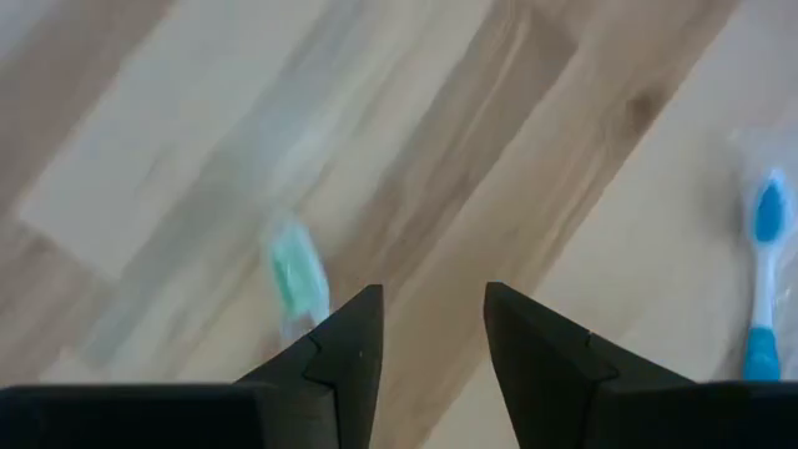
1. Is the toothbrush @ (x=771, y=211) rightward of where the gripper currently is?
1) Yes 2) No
1) Yes
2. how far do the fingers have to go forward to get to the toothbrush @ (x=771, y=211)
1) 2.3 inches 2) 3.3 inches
1) 2.3 inches
